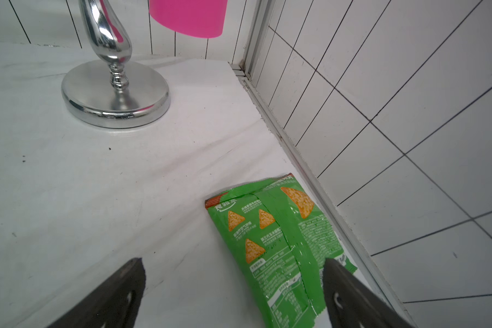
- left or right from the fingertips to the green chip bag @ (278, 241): right
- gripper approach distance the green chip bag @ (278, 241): 7.0 centimetres
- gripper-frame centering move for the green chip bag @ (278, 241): right: 4.4 centimetres, down: 5.9 centimetres
